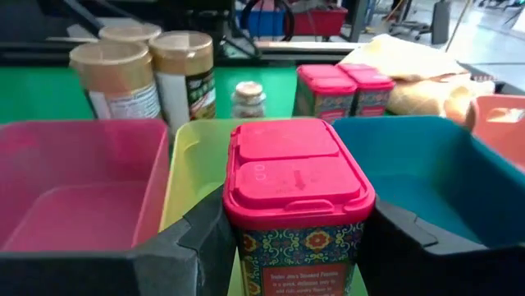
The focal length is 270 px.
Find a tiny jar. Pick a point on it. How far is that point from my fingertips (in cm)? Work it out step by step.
Where the fingertips would meet: pixel (291, 195), depth ≈ 10.9 cm
Tiny jar: pixel (247, 99), depth ≈ 29.2 cm
Ahead = object depth - fingertip depth = 29.2 - 10.9 = 18.3 cm
Right of the fingertips ≈ -3.0 cm
Down from the fingertips ≈ -7.4 cm
Straight-line distance = sqrt(ahead^2 + right^2 + down^2) = sqrt(18.3^2 + (-3.0)^2 + (-7.4)^2) = 20.0 cm
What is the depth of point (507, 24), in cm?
457.6
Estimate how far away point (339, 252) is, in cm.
8.4
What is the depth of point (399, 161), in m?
0.27
